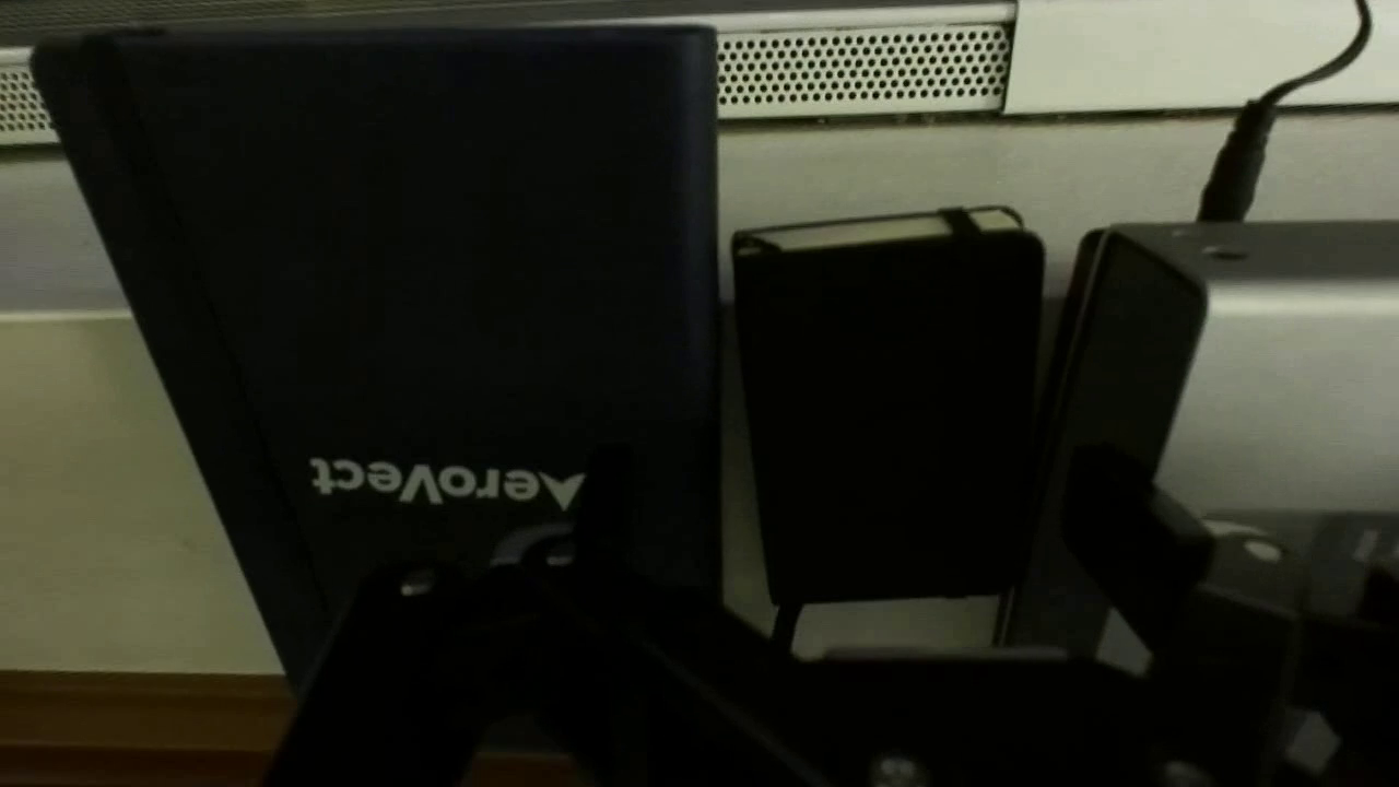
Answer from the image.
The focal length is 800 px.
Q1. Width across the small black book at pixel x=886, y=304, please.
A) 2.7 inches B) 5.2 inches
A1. A)

